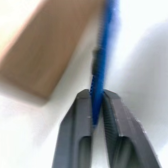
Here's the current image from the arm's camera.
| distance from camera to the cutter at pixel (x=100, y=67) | 0.108 m. |
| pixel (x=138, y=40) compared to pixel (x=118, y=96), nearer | Pixel (x=118, y=96). |
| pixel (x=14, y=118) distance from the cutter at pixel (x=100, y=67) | 0.083 m. |
